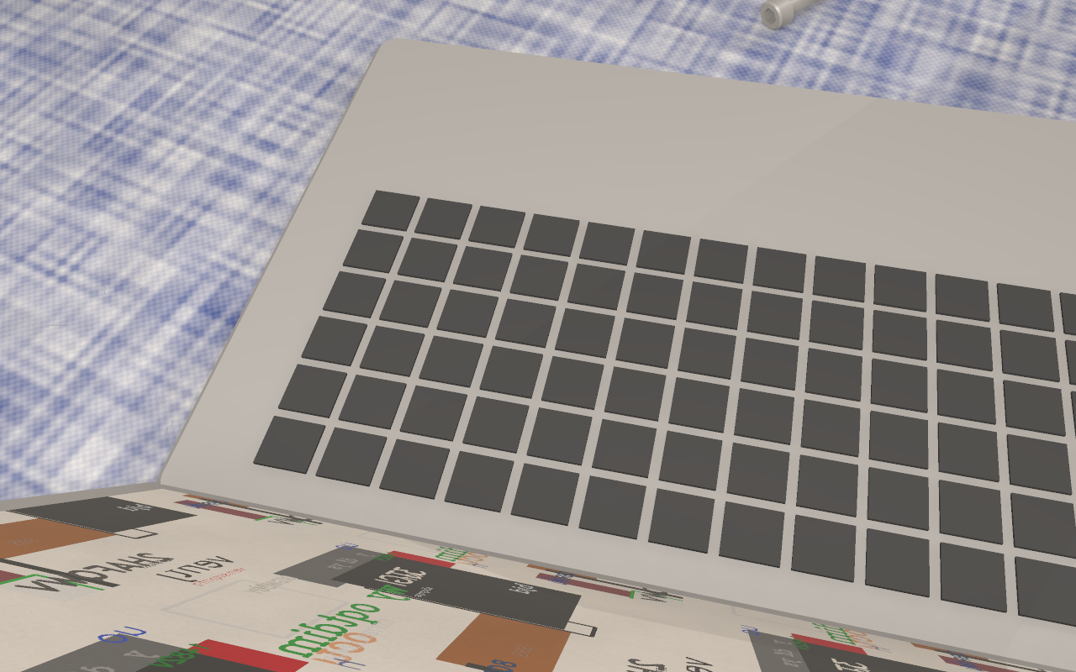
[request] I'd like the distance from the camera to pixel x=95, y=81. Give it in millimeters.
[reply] Approx. 400 millimetres.
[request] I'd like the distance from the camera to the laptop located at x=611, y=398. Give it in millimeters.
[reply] Approx. 287 millimetres.
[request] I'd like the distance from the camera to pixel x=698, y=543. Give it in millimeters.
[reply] Approx. 259 millimetres.
